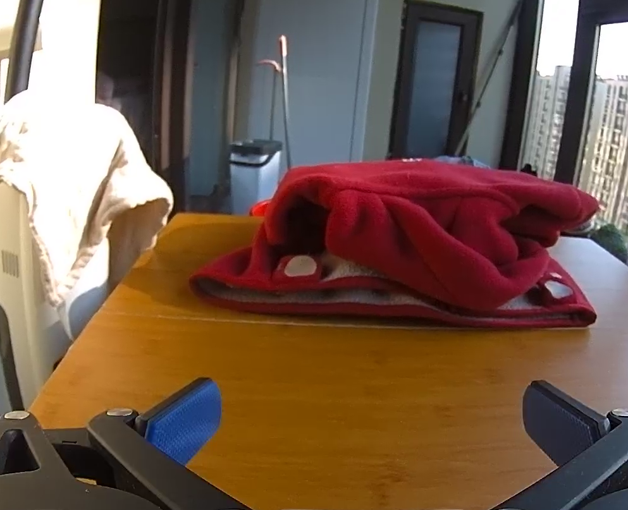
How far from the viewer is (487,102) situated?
8.038 ft

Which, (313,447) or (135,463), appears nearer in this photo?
(135,463)

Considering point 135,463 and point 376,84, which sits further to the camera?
point 376,84

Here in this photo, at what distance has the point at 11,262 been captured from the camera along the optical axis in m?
0.408

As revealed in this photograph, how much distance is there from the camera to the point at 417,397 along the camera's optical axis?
28.9 cm

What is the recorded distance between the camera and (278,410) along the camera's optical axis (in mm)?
274

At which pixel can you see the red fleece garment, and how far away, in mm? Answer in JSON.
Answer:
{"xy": [420, 244], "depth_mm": 362}

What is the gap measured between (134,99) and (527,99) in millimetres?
2081

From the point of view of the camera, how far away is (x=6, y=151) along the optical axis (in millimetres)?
340

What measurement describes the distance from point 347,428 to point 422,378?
0.074 meters

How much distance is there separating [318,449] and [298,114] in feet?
7.924

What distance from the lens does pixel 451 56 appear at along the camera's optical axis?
93.65 inches

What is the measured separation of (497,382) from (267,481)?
0.176 m

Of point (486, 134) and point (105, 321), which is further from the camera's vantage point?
point (486, 134)

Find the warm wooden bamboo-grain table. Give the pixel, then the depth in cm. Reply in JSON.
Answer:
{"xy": [369, 396], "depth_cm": 28.9}

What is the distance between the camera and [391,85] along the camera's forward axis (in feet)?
8.058

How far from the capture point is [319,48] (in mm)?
2375

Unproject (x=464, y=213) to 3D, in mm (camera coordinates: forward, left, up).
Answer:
(371, -121, 34)

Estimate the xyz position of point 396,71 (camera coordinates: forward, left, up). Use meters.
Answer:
(2.426, -0.428, 1.008)
